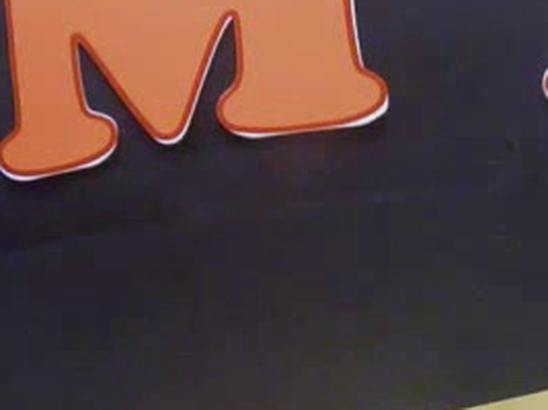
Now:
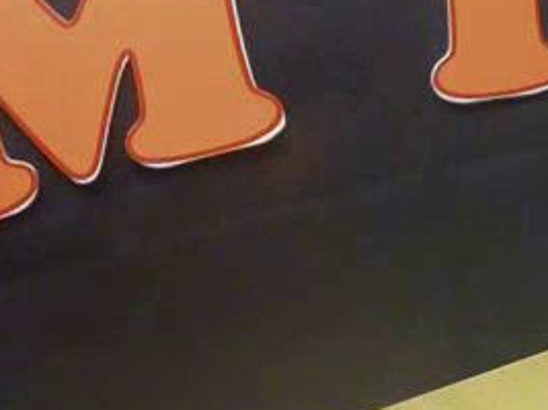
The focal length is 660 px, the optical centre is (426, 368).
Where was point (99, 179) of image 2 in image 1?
[183, 142]
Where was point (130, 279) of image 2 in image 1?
[201, 252]
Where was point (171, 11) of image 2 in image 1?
out of view
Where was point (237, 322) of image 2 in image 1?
[306, 309]
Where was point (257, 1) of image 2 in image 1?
out of view
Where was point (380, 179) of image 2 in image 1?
[477, 177]
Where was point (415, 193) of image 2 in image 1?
[510, 197]
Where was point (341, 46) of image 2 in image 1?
[457, 34]
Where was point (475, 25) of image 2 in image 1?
out of view
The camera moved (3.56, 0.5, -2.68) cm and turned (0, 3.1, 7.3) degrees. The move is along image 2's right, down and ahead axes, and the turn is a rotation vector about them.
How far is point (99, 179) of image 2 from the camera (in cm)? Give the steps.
Match in image 1: (183, 142)
Lens distortion: too large to triangulate
Depth ≈ 52.1 cm
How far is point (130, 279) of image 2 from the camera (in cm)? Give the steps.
Match in image 1: (201, 252)
Lens distortion: too large to triangulate
Depth ≈ 58.4 cm
